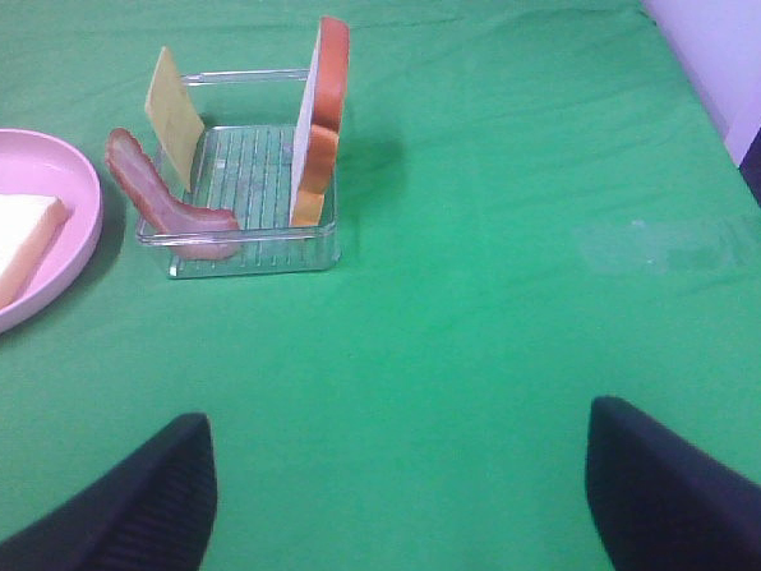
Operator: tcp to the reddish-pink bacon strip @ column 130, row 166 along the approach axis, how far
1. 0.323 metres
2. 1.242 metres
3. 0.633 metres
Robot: 1
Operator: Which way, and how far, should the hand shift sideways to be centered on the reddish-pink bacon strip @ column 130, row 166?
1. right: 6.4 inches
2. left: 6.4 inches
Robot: 2
